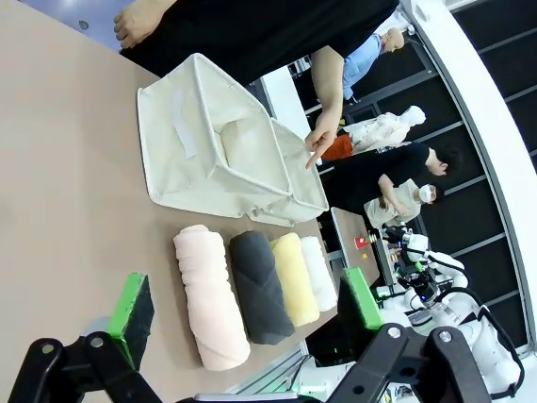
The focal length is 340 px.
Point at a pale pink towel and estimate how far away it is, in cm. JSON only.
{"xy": [215, 315], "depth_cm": 44.8}
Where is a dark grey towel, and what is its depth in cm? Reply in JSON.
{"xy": [269, 325], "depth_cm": 55.8}
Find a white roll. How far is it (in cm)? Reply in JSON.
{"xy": [321, 282], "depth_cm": 84.8}
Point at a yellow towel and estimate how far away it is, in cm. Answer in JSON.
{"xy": [290, 264], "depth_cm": 74.3}
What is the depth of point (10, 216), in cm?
29.9
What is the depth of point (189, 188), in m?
0.51
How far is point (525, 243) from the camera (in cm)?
283.2
